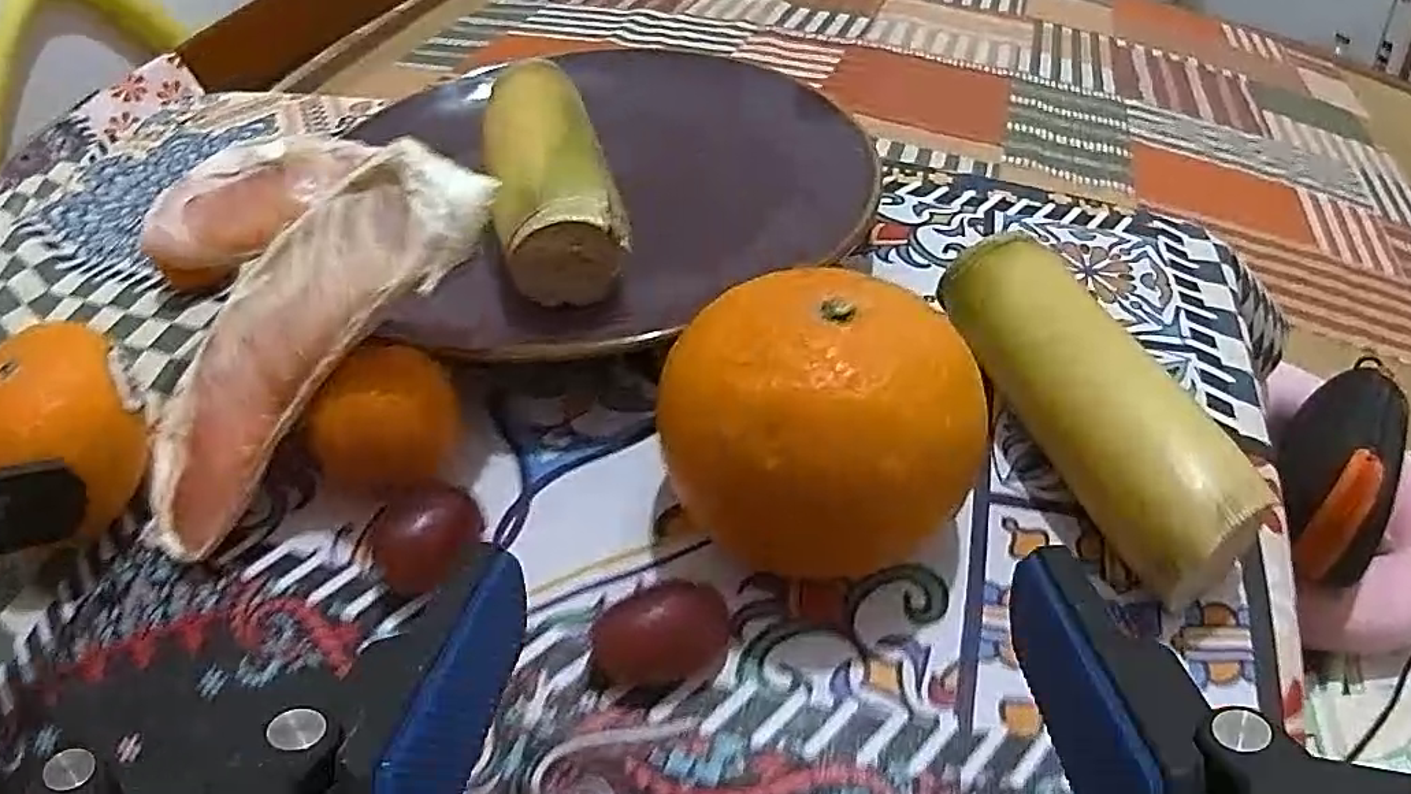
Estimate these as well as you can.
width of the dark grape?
20 millimeters.

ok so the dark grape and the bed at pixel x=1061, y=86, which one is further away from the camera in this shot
The bed.

